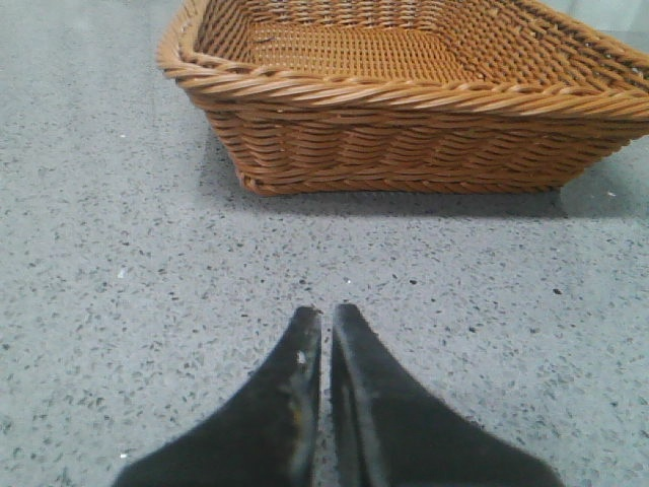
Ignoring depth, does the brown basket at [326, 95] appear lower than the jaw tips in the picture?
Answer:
No.
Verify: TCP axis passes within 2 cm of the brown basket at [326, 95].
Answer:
No.
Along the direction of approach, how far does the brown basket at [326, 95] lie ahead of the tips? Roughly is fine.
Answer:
9 cm in the pointing direction.
